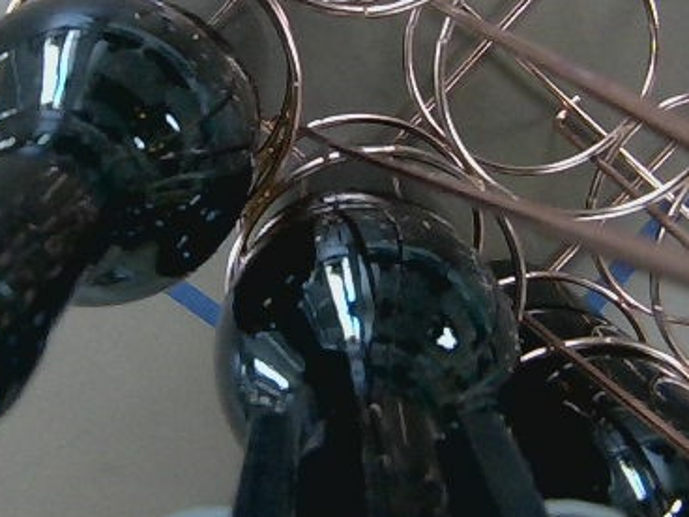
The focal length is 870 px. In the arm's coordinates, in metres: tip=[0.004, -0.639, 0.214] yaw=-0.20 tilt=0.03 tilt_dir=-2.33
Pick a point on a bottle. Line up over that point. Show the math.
Bottle: pixel (94, 124)
Going straight down, the gripper lands at: (345, 216)
Offset right in the image: about -0.056 m
Offset up in the image: about 0.060 m
Image right, in the arm's axes = (cos(yaw), sin(yaw)) = (cos(-0.20), sin(-0.20)) = (0.980, -0.199)
Image up, in the arm's axes = (-sin(yaw), cos(yaw)) = (0.199, 0.980)
Move = offset right * image right + offset up * image up = -0.056 * (0.980, -0.199) + 0.060 * (0.199, 0.980) = (-0.043, 0.070) m
Goal = tip + move = (0.004, -0.639) + (-0.043, 0.070) = (-0.039, -0.569) m
Length of the move = sqrt((-0.043)^2 + 0.070^2) = 0.082 m
Lined up before the move (within 0.02 m)? 0.082 >= 0.02, so no
